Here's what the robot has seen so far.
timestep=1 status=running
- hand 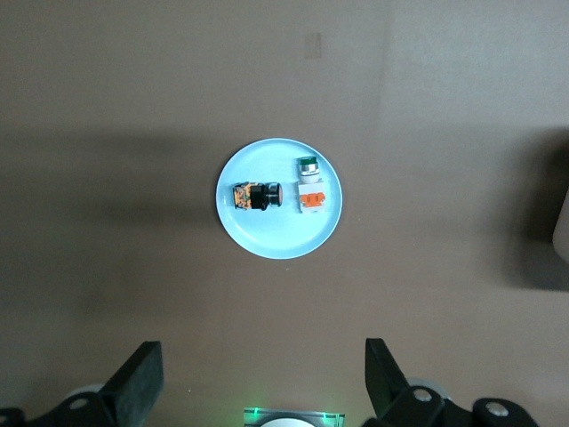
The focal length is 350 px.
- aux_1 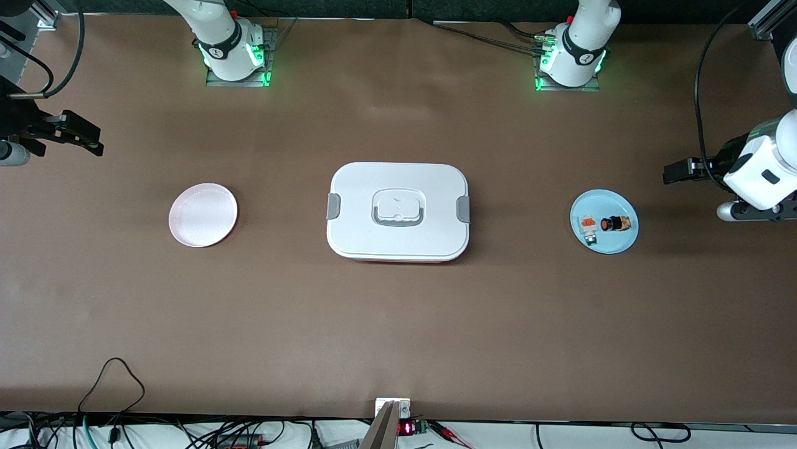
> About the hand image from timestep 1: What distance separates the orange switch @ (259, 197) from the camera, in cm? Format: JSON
{"answer_cm": 48.6}
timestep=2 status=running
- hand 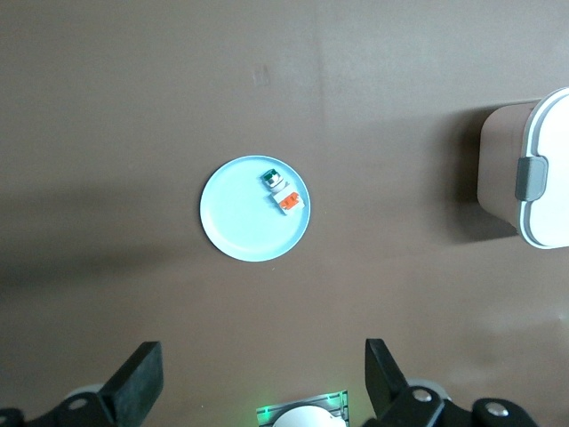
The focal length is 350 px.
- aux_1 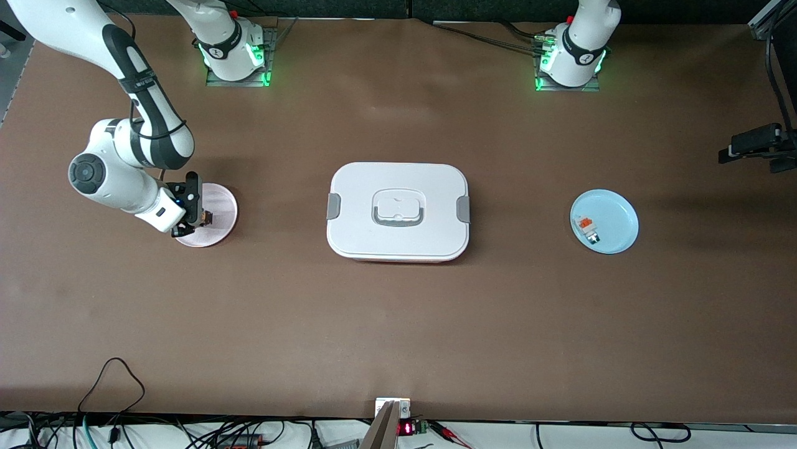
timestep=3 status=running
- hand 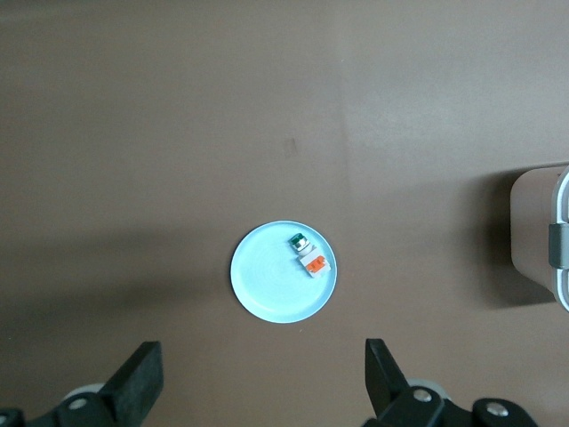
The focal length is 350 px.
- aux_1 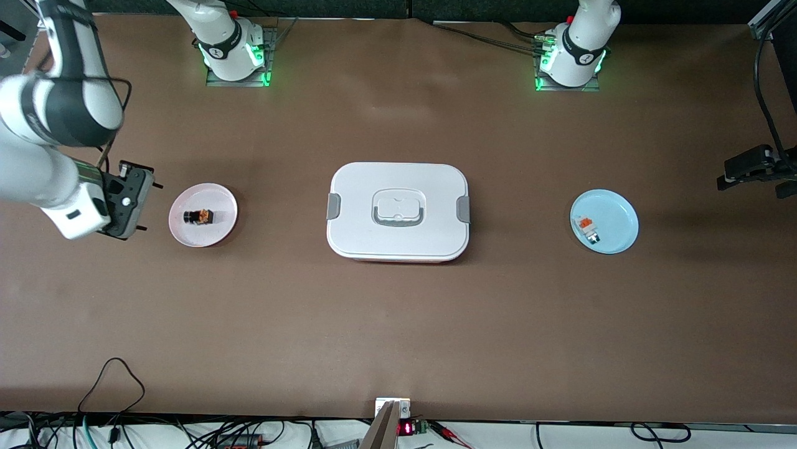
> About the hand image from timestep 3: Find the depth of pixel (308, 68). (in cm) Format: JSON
{"answer_cm": 57.0}
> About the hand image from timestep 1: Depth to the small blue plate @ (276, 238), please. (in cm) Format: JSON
{"answer_cm": 53.8}
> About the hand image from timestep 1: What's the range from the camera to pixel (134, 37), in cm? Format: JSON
{"answer_cm": 45.1}
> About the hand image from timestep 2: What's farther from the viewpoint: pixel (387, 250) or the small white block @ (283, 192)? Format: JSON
{"answer": "pixel (387, 250)"}
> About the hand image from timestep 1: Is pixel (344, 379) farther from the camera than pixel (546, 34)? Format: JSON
{"answer": true}
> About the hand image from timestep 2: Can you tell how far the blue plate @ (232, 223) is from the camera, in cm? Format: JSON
{"answer_cm": 59.1}
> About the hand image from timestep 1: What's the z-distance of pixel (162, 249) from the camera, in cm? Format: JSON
{"answer_cm": 55.4}
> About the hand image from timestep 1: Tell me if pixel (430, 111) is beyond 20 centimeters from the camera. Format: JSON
{"answer": true}
